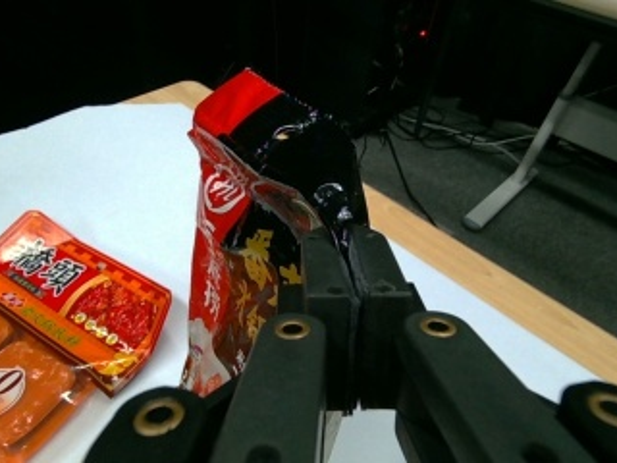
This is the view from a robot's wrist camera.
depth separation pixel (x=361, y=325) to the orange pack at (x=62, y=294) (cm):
26.4
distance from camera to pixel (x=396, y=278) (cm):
8.3
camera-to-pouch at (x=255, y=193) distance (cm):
14.0
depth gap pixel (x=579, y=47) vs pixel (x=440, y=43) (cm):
21.5
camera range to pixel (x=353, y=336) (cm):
8.2
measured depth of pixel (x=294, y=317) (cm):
7.2
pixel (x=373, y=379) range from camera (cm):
8.1
